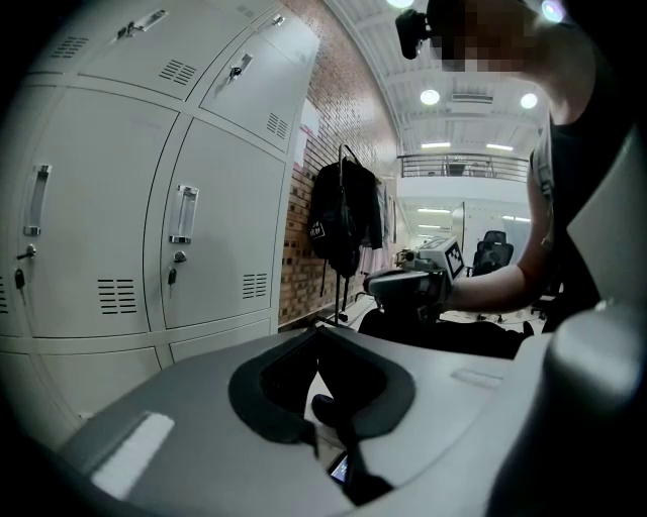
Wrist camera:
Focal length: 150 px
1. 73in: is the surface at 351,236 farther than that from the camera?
nope
